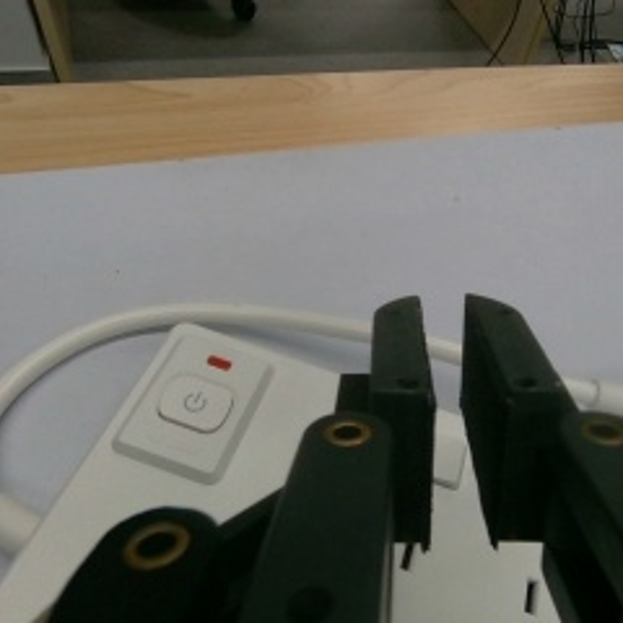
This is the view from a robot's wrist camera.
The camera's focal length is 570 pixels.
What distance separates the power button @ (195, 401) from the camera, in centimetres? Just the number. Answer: 14.9
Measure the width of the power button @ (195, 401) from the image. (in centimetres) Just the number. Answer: 1.7
